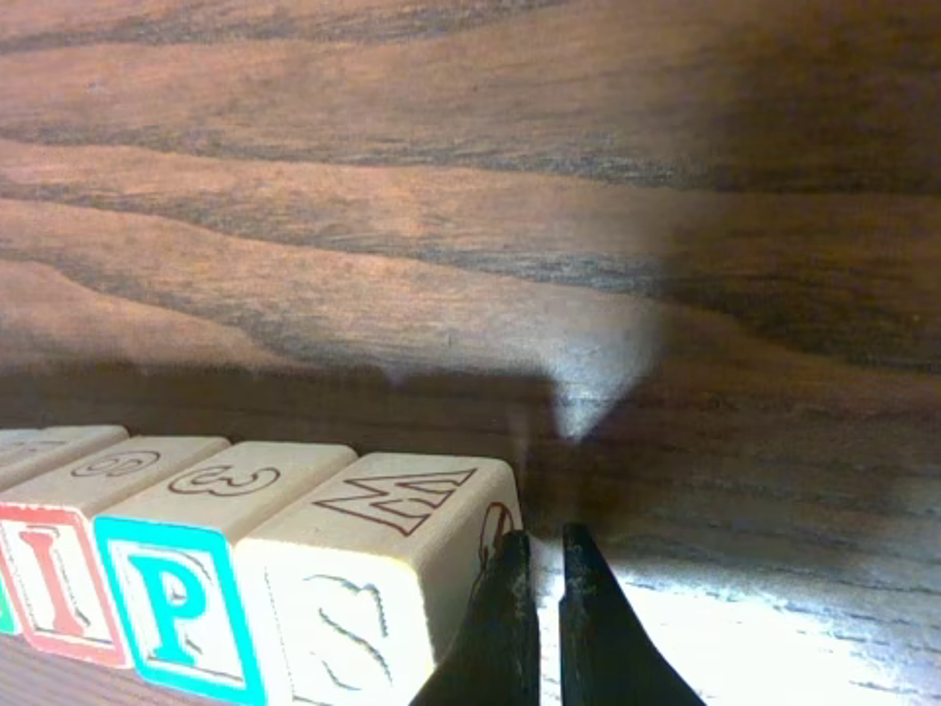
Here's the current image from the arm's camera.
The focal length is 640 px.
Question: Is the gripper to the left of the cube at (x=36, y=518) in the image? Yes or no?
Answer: No.

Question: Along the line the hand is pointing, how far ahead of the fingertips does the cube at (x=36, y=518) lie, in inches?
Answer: Approximately 0.3 inches.

